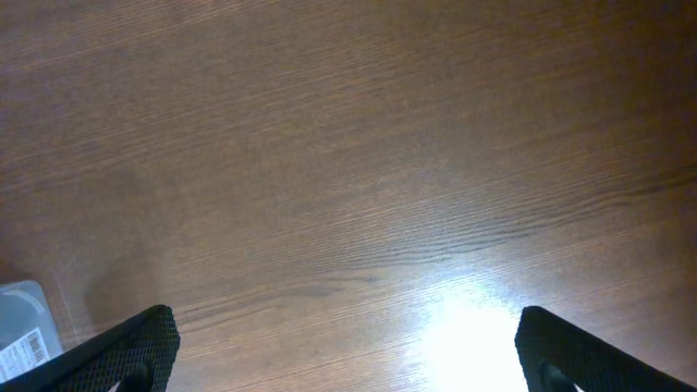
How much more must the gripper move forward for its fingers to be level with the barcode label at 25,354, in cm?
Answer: Ignoring sideways offset, the barcode label at 25,354 is ahead of the fingertips along the approach axis by 14.1 centimeters.
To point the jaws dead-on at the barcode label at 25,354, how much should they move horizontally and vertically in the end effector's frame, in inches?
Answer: In the gripper frame, pointing the fingers straight at the barcode label at 25,354 calls for a shift of 10.7 inches to the left and 6.9 inches down.
